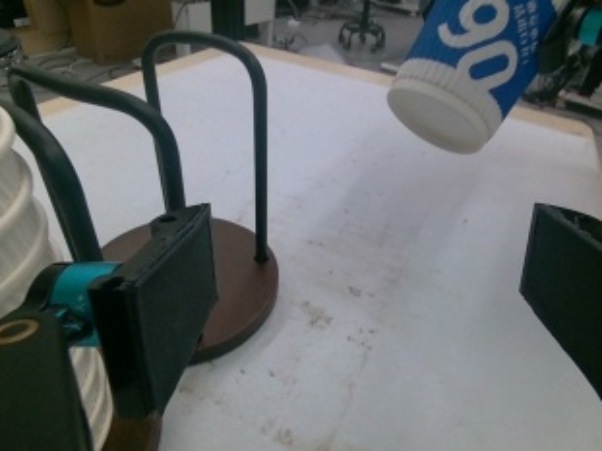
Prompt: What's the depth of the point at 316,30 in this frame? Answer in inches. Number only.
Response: 134.2

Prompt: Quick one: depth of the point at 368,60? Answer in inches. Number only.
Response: 113.5

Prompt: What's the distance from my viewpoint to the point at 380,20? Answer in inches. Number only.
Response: 155.9

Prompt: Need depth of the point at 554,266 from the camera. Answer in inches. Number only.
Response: 3.5

